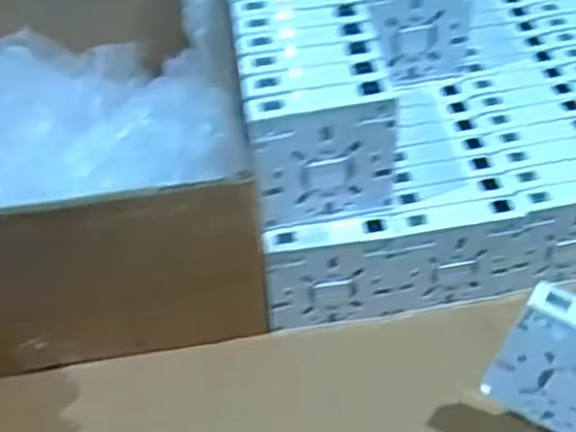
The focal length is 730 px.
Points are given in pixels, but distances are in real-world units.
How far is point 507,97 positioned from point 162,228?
28.9 cm

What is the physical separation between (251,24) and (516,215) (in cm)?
21.2

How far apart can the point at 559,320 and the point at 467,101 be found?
0.24 m

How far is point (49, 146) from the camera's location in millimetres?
535

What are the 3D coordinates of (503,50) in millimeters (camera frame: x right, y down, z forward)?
(177, -134, 610)

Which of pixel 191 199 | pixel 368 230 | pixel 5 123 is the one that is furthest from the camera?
pixel 5 123

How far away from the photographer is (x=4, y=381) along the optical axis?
1.633 ft

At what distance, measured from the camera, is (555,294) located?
383 mm

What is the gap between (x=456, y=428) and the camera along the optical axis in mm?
463

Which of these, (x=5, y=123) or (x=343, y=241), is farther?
(x=5, y=123)

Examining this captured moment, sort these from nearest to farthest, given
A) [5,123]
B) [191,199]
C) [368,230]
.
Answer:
[191,199]
[368,230]
[5,123]

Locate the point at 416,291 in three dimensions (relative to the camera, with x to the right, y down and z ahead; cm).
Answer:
(9.2, 5.4, 51.6)

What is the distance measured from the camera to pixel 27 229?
43.4 cm

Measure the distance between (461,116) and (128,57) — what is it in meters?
0.31

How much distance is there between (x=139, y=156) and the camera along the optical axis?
49.2 cm

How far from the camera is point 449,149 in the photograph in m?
0.53

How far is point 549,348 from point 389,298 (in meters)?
0.14

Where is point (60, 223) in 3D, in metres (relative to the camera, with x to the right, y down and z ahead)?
(-0.133, 0.005, 0.439)

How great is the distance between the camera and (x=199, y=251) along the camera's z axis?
46.8 centimetres

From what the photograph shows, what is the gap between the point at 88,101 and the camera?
0.63m

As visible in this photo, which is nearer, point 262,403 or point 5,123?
point 262,403

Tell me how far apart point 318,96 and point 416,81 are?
0.17 meters
